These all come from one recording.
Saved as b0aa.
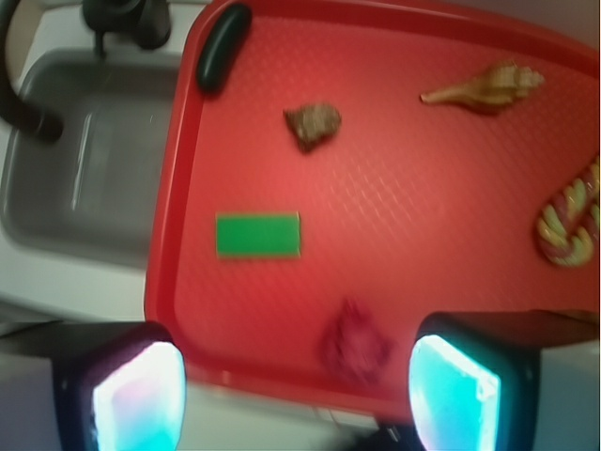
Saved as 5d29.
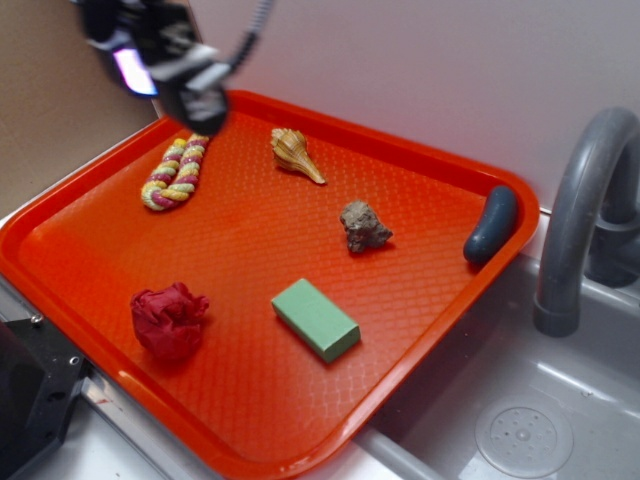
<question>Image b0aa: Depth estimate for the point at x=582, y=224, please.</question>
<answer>approximately 21.6 centimetres</answer>
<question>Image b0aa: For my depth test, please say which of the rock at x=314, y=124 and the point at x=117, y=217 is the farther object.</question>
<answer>the point at x=117, y=217</answer>
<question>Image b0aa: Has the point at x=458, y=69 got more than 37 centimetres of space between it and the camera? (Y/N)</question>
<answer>N</answer>
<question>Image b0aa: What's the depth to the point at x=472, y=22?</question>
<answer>approximately 22.1 centimetres</answer>
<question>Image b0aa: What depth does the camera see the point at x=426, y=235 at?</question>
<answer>approximately 23.2 centimetres</answer>
